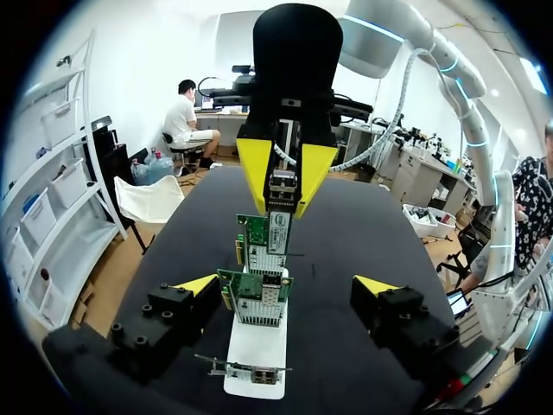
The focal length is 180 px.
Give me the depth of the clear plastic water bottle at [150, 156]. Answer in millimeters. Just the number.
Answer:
1568
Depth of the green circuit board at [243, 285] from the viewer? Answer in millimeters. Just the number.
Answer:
153
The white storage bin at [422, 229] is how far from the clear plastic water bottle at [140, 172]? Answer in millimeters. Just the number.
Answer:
2923
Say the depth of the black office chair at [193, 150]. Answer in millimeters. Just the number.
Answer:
2404
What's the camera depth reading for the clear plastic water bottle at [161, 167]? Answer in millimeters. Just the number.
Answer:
1477
